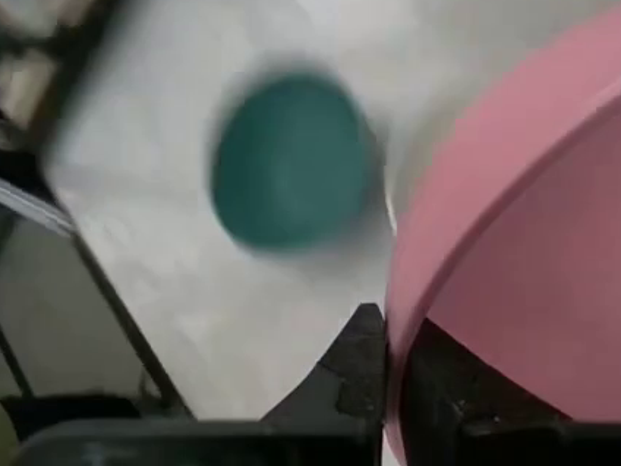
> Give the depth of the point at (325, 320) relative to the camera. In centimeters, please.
It's about 41.3 centimeters away.
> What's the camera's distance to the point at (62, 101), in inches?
25.9 inches.
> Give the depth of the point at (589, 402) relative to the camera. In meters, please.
About 0.136 meters from the camera.
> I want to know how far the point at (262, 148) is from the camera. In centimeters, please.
Roughly 42.7 centimeters.
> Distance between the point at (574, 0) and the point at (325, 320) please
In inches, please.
I'd say 12.1 inches.
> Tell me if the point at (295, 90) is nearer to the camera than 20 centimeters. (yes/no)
no
